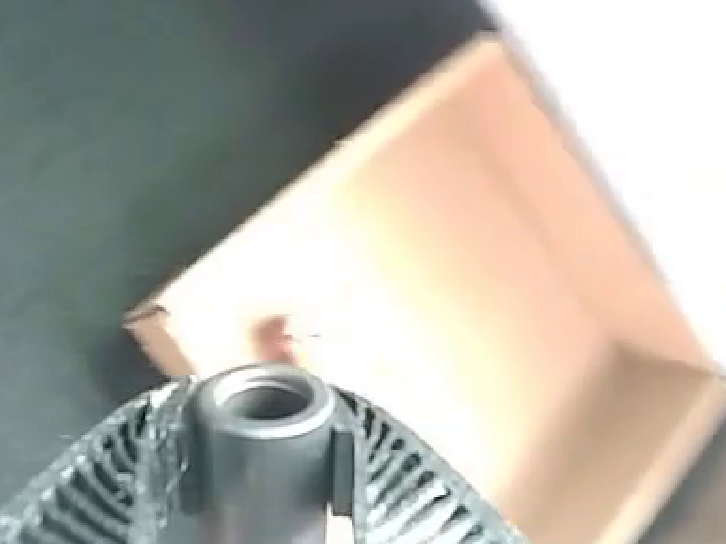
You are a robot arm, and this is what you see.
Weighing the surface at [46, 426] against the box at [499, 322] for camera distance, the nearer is the surface at [46, 426].
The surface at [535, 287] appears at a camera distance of 35.2 centimetres.
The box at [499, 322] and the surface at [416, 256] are 4.4 centimetres apart.
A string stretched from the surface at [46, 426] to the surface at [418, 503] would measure 18.2 centimetres.
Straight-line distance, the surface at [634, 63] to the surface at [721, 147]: 4.0 centimetres.
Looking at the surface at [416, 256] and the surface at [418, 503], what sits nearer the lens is the surface at [418, 503].
